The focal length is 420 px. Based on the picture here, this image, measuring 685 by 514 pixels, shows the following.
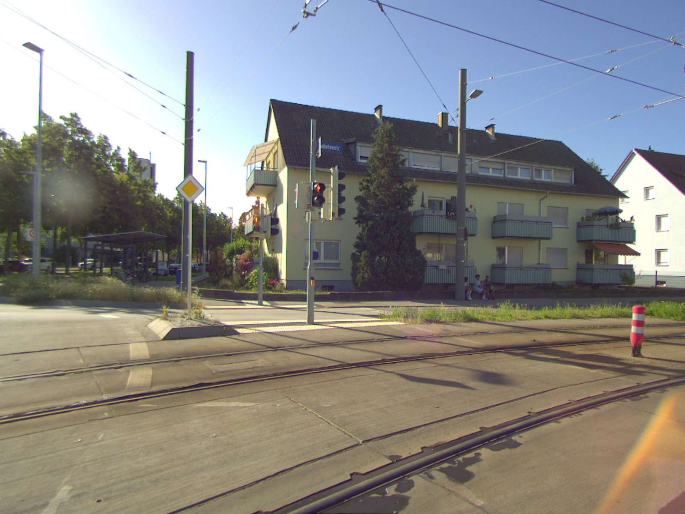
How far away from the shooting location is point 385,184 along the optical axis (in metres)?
20.0

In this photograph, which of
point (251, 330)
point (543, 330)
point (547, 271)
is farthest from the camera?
point (547, 271)

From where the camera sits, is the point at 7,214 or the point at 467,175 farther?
the point at 7,214

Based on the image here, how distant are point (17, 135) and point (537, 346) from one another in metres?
39.8

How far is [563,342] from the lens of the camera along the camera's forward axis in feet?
25.3

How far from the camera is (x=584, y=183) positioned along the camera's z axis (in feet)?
99.7

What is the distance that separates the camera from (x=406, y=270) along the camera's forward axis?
1957 cm

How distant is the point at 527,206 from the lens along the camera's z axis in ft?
93.1

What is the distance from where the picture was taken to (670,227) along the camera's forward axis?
113 feet

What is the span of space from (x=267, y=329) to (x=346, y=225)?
16259 mm

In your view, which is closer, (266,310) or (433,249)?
(266,310)

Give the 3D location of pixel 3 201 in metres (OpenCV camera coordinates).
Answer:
(-24.28, -3.82, 30.41)

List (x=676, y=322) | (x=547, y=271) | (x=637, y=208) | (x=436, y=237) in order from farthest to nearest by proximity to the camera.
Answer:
1. (x=637, y=208)
2. (x=547, y=271)
3. (x=436, y=237)
4. (x=676, y=322)

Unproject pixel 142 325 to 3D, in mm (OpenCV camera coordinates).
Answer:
(-3920, 1287, 8289)

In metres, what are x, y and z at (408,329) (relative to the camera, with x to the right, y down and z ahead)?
(1.36, 1.44, 8.65)

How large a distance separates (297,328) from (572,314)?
8.11m

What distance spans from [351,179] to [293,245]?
4.97 metres

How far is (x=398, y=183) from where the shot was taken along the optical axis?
67.2 feet

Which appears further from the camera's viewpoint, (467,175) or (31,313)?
(467,175)

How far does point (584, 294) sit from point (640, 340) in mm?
15850

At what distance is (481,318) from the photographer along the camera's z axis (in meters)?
10.4

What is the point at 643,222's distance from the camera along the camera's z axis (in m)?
36.7

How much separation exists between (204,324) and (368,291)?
1098 centimetres
